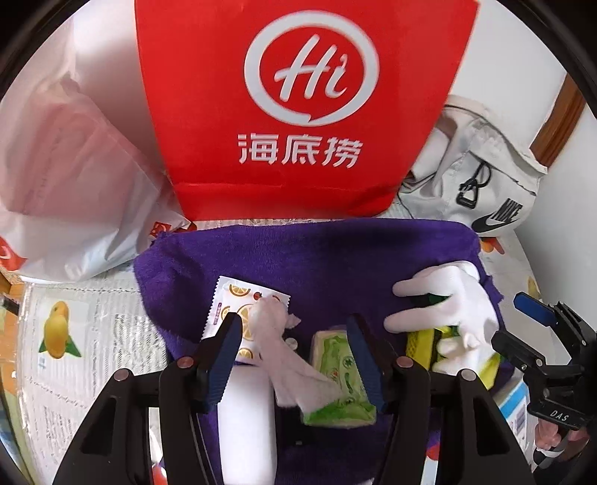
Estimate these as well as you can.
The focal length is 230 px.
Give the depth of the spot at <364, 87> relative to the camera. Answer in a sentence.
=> It's about 11.6 cm away.
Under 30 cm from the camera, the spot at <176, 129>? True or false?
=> True.
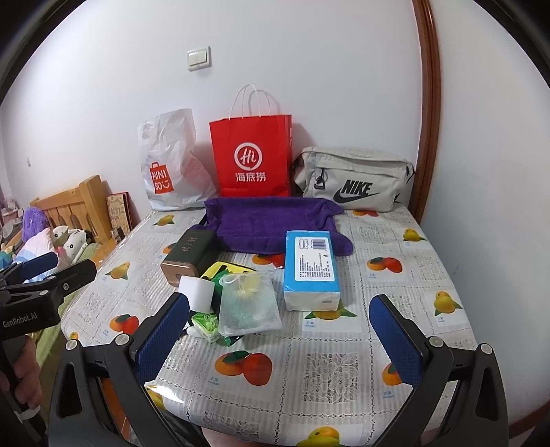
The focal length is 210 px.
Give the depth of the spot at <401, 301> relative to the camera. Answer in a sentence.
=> It's about 33.8 cm away.
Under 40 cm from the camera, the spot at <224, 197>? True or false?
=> False.
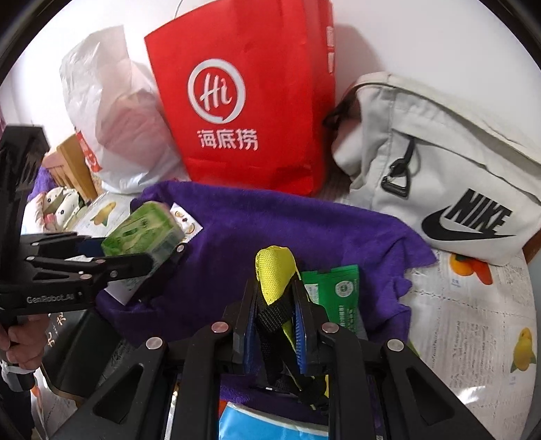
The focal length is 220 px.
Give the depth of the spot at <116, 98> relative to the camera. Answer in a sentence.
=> It's about 23.5 cm away.
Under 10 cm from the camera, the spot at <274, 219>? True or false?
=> False.
